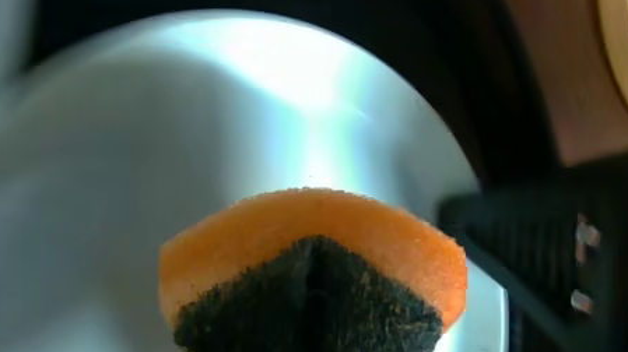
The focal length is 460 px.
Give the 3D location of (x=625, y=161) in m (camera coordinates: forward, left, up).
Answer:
(0.122, -0.084, 0.004)

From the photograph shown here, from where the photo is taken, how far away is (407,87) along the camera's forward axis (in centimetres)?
16.5

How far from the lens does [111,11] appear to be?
0.12 meters

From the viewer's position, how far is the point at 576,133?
0.26 m

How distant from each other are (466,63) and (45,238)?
17.9cm

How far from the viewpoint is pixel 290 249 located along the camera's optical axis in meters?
0.07

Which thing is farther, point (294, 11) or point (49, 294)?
point (294, 11)

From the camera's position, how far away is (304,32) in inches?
5.55

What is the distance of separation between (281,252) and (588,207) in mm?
101

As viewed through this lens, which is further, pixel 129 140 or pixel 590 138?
pixel 590 138

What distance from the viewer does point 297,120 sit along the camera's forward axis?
15.3 cm

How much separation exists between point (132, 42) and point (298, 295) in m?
0.09

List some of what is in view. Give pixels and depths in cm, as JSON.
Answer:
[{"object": "orange sponge", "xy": [323, 246], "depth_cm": 7.0}]

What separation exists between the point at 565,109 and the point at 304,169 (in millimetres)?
177

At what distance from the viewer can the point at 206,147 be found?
0.14 metres

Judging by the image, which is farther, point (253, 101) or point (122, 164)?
point (253, 101)

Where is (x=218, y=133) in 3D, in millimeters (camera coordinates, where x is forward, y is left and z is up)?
(138, 29, 13)

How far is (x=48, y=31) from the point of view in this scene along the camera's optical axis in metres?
0.12
